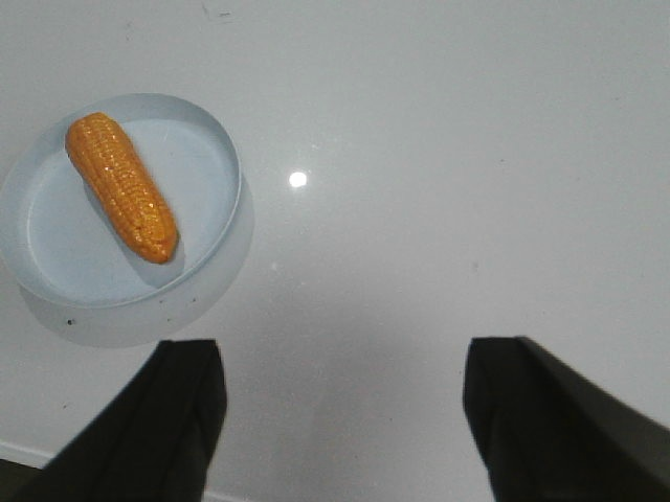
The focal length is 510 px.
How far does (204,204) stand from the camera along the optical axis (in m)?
0.397

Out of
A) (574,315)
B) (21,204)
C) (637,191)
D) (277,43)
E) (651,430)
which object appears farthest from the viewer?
(277,43)

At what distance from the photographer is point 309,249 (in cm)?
37.6

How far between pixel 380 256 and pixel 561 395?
0.934ft

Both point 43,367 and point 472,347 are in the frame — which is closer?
point 472,347

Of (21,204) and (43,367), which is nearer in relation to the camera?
(43,367)

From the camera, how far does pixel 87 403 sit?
1.118 ft

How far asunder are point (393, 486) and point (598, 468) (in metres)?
0.262

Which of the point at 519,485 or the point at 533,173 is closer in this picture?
the point at 519,485

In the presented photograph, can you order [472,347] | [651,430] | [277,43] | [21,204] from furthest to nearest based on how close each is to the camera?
1. [277,43]
2. [21,204]
3. [472,347]
4. [651,430]

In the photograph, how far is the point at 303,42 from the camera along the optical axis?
18.12 inches

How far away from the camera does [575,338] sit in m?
0.335

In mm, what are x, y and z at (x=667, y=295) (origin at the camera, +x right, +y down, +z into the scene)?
(221, 37, 342)

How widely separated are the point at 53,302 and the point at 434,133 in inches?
11.98

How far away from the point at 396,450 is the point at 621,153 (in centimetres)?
27.2

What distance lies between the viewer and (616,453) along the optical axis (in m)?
0.071

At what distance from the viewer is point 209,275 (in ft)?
1.223

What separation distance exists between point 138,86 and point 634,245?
41.2 centimetres

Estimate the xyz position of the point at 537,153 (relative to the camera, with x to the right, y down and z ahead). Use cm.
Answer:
(15.7, -6.5, 39.5)

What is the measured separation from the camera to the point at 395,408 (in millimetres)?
326

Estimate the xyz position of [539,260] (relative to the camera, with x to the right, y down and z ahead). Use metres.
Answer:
(0.144, 0.015, 0.359)

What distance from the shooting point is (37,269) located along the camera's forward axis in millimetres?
380

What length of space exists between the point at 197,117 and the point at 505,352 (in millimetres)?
371
